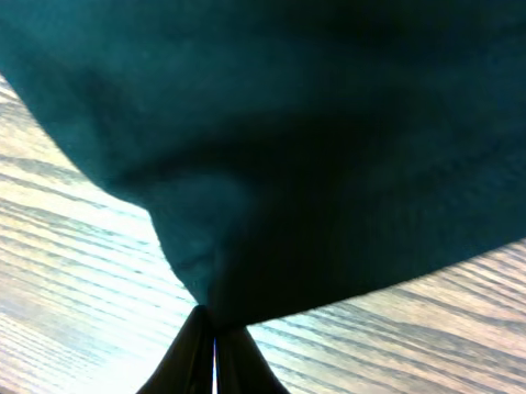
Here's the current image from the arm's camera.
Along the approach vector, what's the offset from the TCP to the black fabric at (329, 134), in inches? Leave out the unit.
0.9
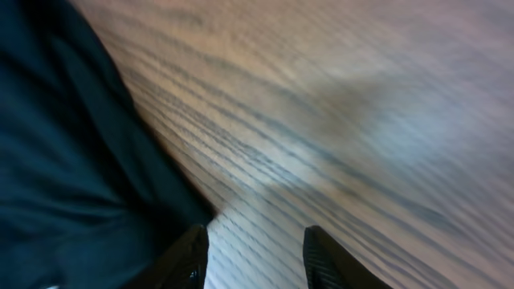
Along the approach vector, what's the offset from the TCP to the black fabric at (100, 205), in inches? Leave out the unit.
2.4
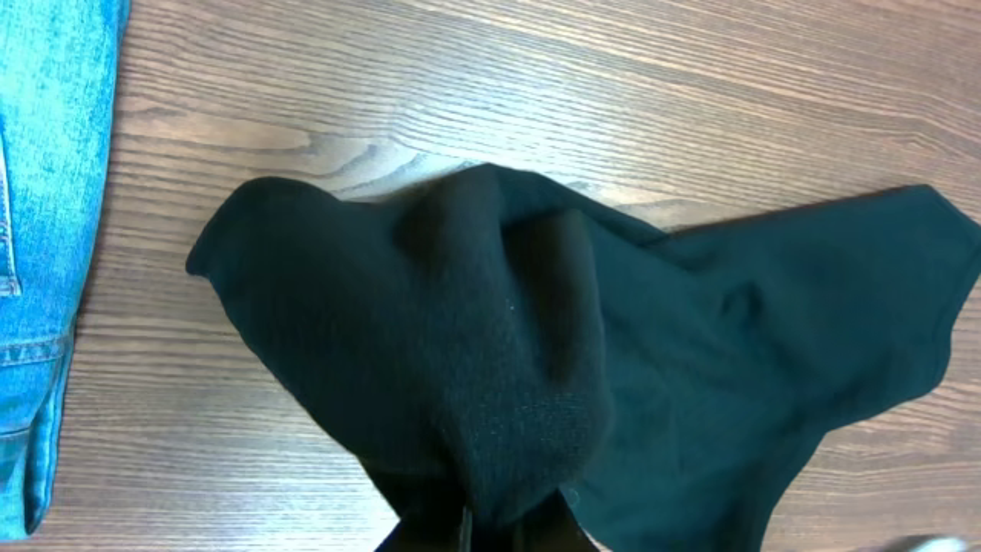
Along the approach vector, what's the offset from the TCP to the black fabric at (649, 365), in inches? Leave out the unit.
9.0
